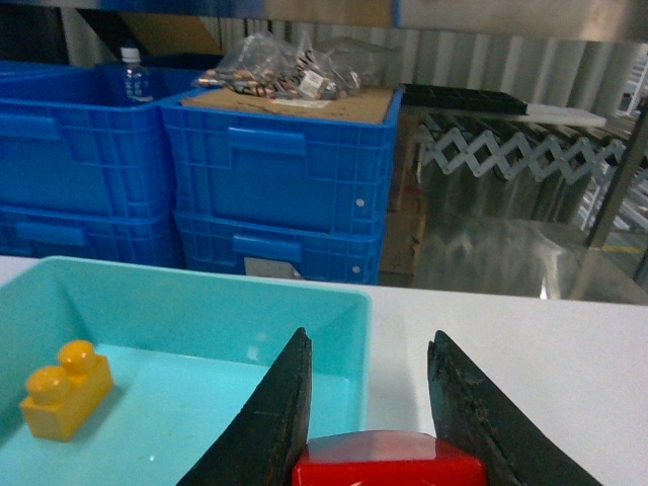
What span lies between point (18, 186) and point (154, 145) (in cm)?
20.8

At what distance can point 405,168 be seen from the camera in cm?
94.1

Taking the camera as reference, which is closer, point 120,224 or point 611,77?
point 120,224

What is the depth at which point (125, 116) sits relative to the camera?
1.668 feet

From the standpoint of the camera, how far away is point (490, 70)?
1805mm

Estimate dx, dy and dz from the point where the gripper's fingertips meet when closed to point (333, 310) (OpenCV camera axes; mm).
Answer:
(-4, 27, 266)

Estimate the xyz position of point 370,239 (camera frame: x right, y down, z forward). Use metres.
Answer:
(0.059, -0.022, 0.576)

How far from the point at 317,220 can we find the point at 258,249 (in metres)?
0.099

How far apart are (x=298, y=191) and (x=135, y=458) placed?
1.199ft

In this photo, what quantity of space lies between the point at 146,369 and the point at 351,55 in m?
0.660

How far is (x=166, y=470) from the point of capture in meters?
0.307

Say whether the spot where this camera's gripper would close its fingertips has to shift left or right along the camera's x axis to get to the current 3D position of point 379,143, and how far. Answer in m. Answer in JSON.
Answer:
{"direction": "right", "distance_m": 0.056}

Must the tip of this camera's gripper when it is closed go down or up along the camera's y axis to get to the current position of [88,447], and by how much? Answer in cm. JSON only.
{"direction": "down", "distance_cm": 12.7}

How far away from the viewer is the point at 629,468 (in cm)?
34.1

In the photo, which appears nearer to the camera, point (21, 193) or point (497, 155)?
point (21, 193)

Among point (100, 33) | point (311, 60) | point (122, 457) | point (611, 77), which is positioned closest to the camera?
point (122, 457)

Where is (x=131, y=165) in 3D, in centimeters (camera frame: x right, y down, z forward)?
(-26.4, -12.0, 54.4)

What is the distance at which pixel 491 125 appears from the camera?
1.388 meters

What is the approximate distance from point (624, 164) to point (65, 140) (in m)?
1.322

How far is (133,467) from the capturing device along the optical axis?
0.307 meters

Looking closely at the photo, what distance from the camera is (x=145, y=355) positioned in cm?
40.6

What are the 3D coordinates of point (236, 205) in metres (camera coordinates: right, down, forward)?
(-0.133, -0.072, 0.589)

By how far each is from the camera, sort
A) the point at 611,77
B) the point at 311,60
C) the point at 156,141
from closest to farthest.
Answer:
the point at 156,141 → the point at 311,60 → the point at 611,77

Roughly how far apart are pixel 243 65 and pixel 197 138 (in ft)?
0.782

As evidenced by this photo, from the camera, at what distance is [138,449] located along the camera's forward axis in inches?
12.58

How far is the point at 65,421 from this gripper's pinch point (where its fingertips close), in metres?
0.320

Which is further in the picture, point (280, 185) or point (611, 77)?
point (611, 77)
